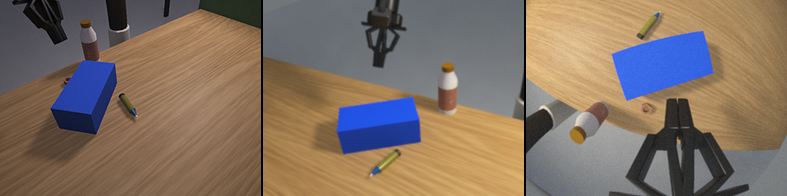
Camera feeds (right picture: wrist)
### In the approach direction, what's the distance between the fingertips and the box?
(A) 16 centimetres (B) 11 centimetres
B

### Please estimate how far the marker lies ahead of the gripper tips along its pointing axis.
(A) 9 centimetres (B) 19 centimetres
B

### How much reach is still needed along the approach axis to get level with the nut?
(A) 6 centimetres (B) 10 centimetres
B

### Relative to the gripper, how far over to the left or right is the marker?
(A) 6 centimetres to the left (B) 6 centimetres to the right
A

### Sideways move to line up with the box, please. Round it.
2 centimetres to the left

